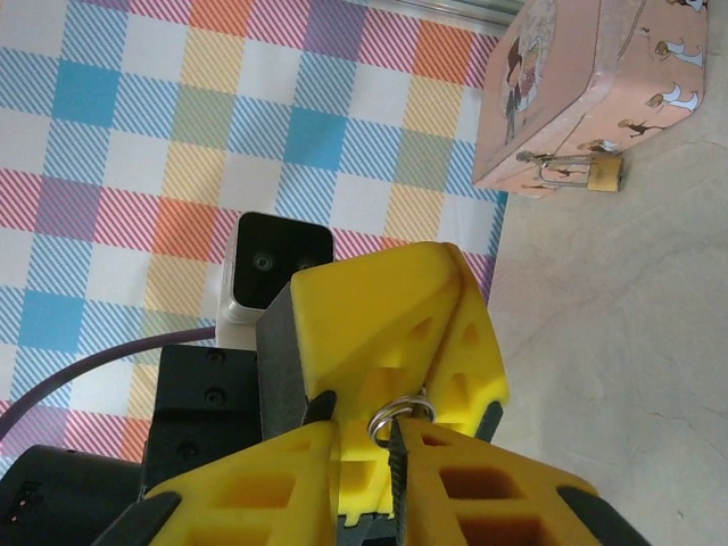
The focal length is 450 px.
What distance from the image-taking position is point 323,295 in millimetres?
100

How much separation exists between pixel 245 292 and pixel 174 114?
0.62 metres

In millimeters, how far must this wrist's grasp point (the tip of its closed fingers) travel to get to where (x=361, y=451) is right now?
4

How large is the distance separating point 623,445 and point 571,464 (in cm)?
7.2

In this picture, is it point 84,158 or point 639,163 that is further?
point 84,158

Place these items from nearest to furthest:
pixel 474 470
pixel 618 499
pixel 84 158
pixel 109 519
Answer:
pixel 474 470, pixel 109 519, pixel 618 499, pixel 84 158

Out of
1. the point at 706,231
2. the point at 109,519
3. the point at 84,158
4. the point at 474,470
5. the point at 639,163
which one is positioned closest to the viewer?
the point at 474,470

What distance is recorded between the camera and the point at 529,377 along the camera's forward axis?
50.3 centimetres

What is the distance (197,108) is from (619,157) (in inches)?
22.69

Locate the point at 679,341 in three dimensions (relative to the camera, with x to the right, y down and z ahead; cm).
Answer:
(22.4, 4.7, 30.8)

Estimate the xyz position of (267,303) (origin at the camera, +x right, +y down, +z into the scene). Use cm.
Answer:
(-3.4, 1.1, 16.8)

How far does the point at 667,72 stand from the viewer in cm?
32.0

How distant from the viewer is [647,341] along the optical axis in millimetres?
337

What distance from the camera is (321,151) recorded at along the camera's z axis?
0.70 meters

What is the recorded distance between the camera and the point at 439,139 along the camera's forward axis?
28.17 inches

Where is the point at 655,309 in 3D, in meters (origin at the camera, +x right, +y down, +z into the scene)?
(0.224, 0.027, 0.334)

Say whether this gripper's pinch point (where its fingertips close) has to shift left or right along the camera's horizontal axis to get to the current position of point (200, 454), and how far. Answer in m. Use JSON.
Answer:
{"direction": "left", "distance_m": 0.046}

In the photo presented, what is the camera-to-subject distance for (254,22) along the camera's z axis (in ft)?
2.23

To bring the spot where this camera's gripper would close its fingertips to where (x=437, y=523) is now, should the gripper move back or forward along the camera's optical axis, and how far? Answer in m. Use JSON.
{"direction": "back", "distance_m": 0.037}

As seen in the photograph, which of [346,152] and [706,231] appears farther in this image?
[346,152]

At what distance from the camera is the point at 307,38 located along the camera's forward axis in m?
0.69

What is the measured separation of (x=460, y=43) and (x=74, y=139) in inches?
24.17

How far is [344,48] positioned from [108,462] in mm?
673

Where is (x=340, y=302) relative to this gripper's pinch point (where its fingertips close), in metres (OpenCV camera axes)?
(-0.005, -0.029, 0.004)

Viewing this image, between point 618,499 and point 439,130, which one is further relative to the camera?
point 439,130

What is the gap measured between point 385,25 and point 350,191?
0.27 metres

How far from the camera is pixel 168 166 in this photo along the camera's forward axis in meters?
0.68
